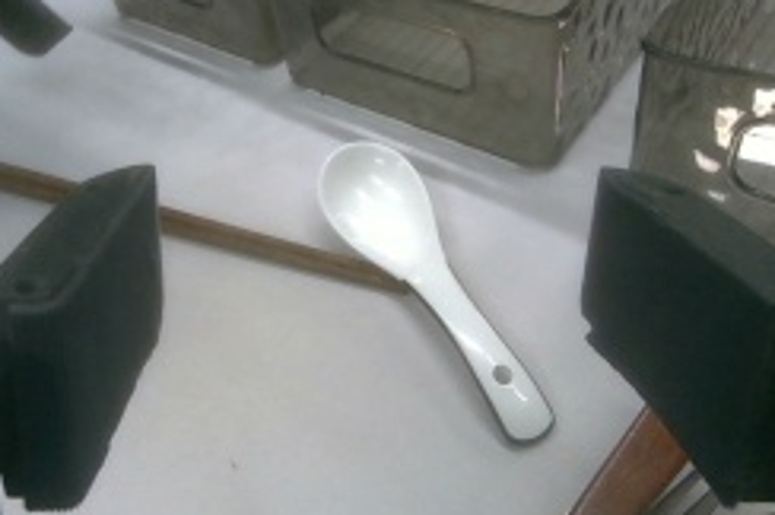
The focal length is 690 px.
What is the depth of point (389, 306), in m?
0.259
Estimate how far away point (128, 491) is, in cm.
22.7
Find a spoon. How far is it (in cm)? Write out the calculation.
Position in the image: (373, 195)
Endpoints: (338, 154), (551, 410)
Size in pixels = sqrt((551 - 338)**2 + (410 - 154)**2) = 333 px
Real size ~ 12.8 cm
Depth = focal length * real size / size in pixels = 690 * 12.8 / 333 = 26.5 cm
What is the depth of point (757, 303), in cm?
6.8
